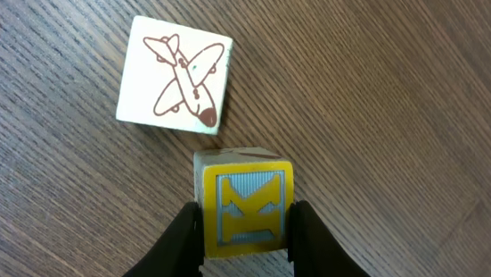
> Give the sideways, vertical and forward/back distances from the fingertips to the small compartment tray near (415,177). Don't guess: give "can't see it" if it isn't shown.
can't see it
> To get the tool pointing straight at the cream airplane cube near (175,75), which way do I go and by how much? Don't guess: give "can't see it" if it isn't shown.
Left: 20 millimeters / up: 46 millimeters
